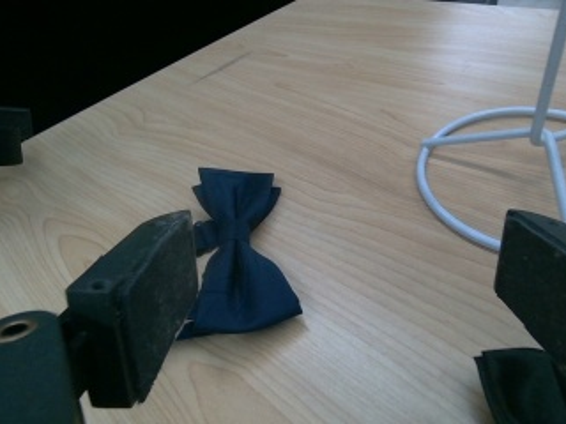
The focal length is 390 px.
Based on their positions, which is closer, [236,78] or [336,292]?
[336,292]

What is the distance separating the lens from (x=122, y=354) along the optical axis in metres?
0.067

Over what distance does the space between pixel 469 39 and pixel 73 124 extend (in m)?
0.397

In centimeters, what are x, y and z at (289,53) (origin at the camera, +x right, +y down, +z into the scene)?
(0.7, -17.1, 41.5)

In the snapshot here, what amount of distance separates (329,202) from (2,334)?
0.188 m

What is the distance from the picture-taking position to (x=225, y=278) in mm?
185

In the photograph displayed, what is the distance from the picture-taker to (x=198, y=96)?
382 millimetres

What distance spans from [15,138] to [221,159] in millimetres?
127

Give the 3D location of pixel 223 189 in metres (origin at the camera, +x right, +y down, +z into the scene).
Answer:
(-0.035, -0.013, 0.236)

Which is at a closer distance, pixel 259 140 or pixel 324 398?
pixel 324 398

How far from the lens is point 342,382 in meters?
0.157

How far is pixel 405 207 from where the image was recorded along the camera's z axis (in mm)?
218

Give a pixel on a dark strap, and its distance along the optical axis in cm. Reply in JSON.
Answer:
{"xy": [520, 389], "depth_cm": 12.3}

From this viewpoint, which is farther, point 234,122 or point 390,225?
point 234,122

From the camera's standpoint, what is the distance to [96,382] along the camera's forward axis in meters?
0.069

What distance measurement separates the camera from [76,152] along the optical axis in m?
0.350

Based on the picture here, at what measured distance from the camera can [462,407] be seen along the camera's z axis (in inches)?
5.48

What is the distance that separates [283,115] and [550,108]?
0.200m

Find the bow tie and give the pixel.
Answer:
(237, 253)
